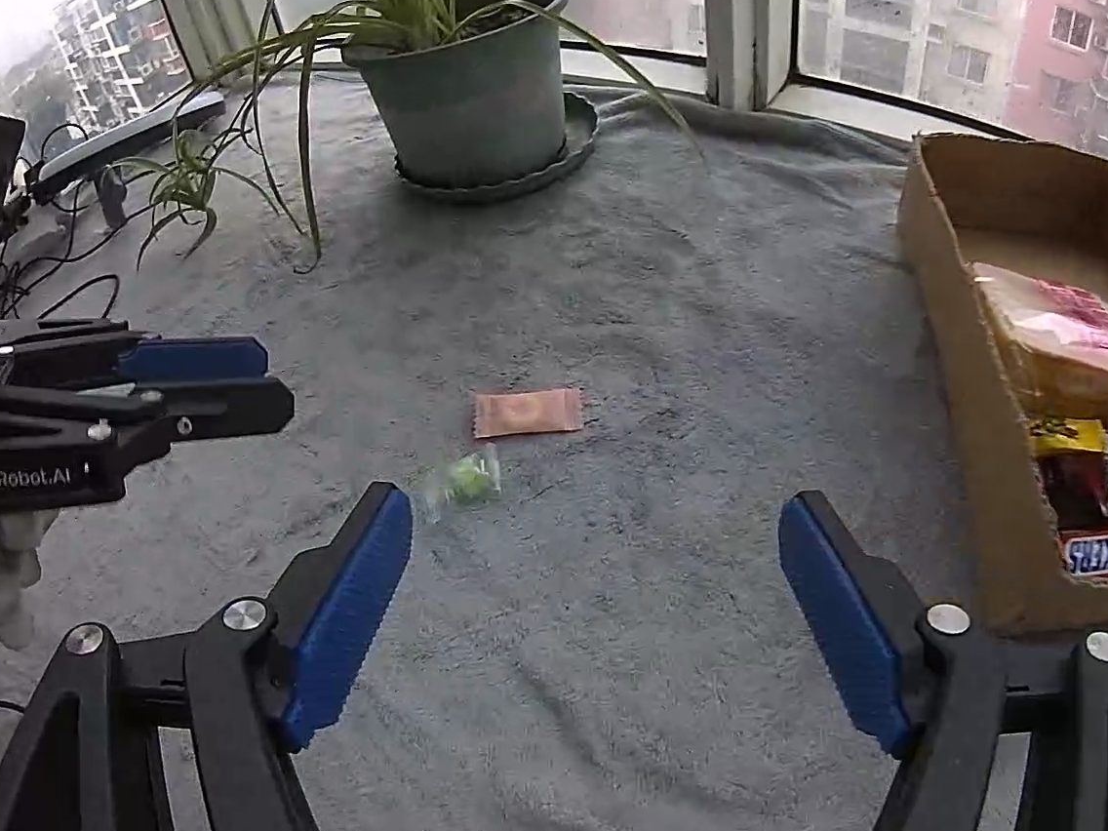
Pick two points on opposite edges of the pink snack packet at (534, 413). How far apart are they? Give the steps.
True size ≈ 5.0 cm
Opposite edges: (472, 417), (581, 410)
Size in the image = sqrt((581 - 472)^2 + (417 - 410)^2) = 109 px
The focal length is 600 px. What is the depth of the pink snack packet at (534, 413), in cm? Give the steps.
Distance = focal length * true size / size in the image = 600 * 5.0 / 109 = 27.5 cm
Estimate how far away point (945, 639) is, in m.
0.064
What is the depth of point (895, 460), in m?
0.229
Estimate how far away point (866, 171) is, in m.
0.357
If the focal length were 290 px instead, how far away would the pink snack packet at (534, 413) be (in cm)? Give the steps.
Distance = focal length * true size / size in the image = 290 * 5.0 / 109 = 13.3 cm
